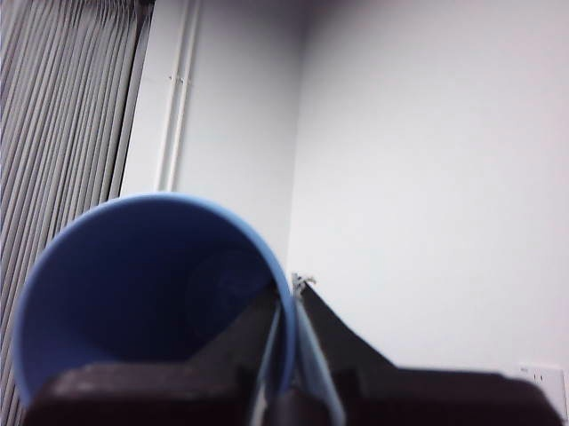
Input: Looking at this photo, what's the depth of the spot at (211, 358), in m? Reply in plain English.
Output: Maybe 0.08m.
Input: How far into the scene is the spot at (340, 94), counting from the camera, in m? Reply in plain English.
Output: Estimated at 1.57m.
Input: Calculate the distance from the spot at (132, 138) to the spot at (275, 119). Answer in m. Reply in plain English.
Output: 0.60m or so.
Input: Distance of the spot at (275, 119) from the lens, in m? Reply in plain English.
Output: Roughly 1.73m.
